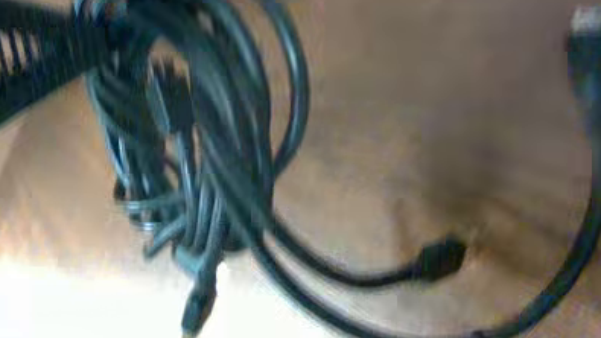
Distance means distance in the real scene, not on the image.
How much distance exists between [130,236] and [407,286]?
257 millimetres

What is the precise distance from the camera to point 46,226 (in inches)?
21.16

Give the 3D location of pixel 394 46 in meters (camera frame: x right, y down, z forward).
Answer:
(0.048, -0.065, 0.273)

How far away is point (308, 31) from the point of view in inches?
12.87

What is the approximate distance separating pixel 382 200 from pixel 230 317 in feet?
0.38

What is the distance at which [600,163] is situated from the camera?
7.52 inches

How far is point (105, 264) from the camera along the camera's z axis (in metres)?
0.41

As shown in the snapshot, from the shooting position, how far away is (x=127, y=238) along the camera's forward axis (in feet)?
1.31

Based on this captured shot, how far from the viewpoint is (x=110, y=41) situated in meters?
0.18

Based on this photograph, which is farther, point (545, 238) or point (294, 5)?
point (294, 5)

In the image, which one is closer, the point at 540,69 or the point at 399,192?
the point at 540,69

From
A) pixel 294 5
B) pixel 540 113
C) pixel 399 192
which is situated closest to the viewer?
pixel 540 113

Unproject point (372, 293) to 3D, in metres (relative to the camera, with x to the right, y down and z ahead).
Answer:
(0.031, 0.057, 0.232)

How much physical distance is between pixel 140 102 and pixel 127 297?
234mm

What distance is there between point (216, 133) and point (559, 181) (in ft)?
0.42

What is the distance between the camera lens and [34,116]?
2.378ft

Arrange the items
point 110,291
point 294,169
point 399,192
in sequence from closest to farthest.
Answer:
point 399,192 < point 294,169 < point 110,291

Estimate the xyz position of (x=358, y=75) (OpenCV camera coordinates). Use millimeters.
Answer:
(31, -52, 284)

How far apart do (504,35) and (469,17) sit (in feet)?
0.07

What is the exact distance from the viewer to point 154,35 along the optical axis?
0.17m

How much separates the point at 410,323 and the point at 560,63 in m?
0.12

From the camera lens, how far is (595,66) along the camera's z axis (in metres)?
0.20

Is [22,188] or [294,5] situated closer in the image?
[294,5]
